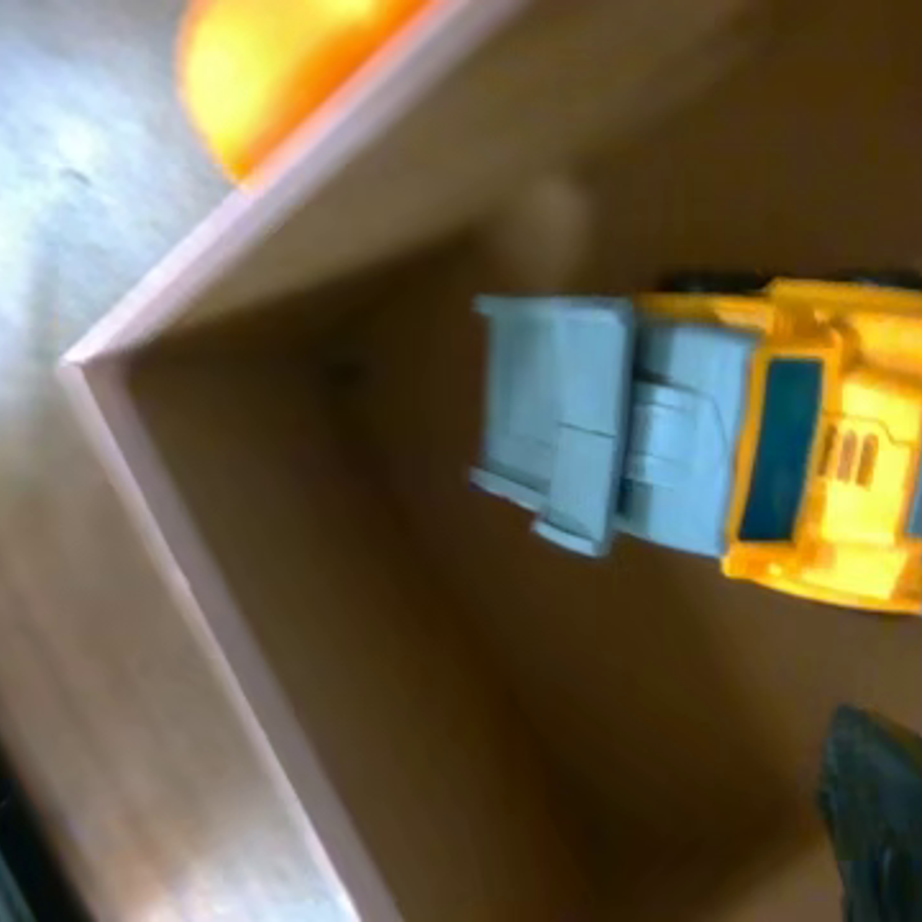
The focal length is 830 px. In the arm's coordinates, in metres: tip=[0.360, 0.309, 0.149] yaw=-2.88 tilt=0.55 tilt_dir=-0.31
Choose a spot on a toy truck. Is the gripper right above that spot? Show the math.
Toy truck: pixel (782, 423)
Going straight down, the gripper lands at: (639, 516)
Offset right in the image ≈ 0.037 m
Offset up in the image ≈ 0.035 m
Image right, in the arm's axes = (cos(yaw), sin(yaw)) = (cos(-2.88), sin(-2.88)) = (-0.966, -0.259)
Image up, in the arm's axes = (-sin(yaw), cos(yaw)) = (0.259, -0.966)
Move = offset right × image right + offset up × image up = 0.037 × (-0.966, -0.259) + 0.035 × (0.259, -0.966) = (-0.027, -0.043) m
New position = tip + move = (0.360, 0.309) + (-0.027, -0.043) = (0.333, 0.266) m
Distance to move = √((-0.027)² + (-0.043)²) = 0.051 m
Lined up (within 0.02 m)? 0.051 ≥ 0.02, so no
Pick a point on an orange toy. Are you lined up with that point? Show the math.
Orange toy: pixel (270, 52)
Going straight down, the gripper lands at: (639, 516)
Offset right in the image ≈ -0.078 m
Offset up in the image ≈ 0.115 m
Image right, in the arm's axes = (cos(yaw), sin(yaw)) = (cos(-2.88), sin(-2.88)) = (-0.966, -0.259)
Image up, in the arm's axes = (-sin(yaw), cos(yaw)) = (0.259, -0.966)
Move = offset right × image right + offset up × image up = -0.078 × (-0.966, -0.259) + 0.115 × (0.259, -0.966) = (0.105, -0.091) m
New position = tip + move = (0.360, 0.309) + (0.105, -0.091) = (0.465, 0.218) m
Distance to move = √(0.105² + (-0.091)²) = 0.139 m
Lined up (within 0.02 m)? 0.139 ≥ 0.02, so no
